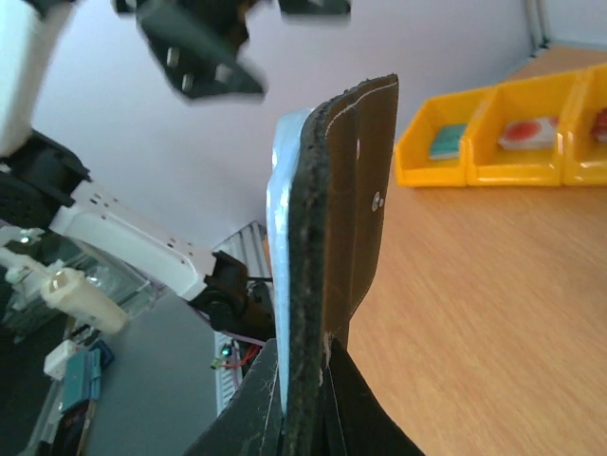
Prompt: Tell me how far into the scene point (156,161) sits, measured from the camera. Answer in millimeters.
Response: 737 mm

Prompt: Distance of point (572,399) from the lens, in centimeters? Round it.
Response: 33 cm

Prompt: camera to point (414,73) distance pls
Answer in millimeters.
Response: 768 mm

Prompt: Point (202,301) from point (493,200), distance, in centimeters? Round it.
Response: 44 cm

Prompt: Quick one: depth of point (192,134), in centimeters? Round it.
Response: 73 cm

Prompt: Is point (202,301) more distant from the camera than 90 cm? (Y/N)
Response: N

